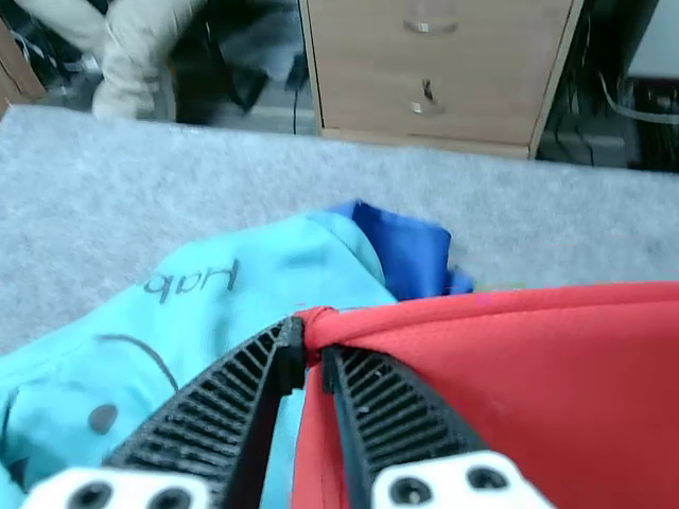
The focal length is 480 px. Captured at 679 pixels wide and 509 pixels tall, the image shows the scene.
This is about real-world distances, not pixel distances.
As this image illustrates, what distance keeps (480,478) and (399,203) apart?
307mm

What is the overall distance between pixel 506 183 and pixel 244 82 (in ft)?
3.957

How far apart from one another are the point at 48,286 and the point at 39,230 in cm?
6.8

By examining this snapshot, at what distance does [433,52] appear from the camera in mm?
893

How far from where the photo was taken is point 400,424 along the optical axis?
0.088 metres

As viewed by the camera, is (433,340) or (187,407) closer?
(187,407)

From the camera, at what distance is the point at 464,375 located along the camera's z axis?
0.116 m

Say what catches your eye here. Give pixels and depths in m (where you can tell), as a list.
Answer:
- red shirt (509, 393)
- dark blue shirt (403, 248)
- light blue shirt (179, 318)
- wooden drawer cabinet (436, 64): 0.908 m

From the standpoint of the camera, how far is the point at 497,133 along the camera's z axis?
0.971 metres

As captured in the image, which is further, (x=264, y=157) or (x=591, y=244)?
(x=264, y=157)

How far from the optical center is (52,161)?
0.476 metres

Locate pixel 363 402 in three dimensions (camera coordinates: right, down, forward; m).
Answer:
(0.007, 0.030, 0.095)

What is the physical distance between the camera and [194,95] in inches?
56.15

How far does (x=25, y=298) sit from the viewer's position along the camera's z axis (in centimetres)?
37.8

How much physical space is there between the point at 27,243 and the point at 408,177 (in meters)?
0.327

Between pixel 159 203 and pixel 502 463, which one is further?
pixel 159 203

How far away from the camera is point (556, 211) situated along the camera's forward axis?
340mm

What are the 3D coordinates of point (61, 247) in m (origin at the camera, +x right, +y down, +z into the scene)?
(-0.220, 0.000, 0.403)
